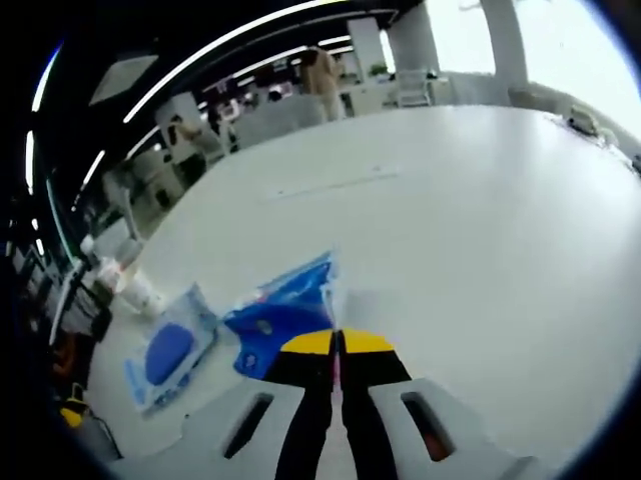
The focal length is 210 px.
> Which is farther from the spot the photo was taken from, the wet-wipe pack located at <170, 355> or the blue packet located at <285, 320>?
The wet-wipe pack
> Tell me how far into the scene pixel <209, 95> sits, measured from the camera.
251.3 cm
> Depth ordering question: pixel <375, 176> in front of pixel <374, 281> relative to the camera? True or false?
False
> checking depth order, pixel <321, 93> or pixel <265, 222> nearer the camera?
Pixel <265, 222>
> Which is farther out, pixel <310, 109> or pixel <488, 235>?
Pixel <310, 109>
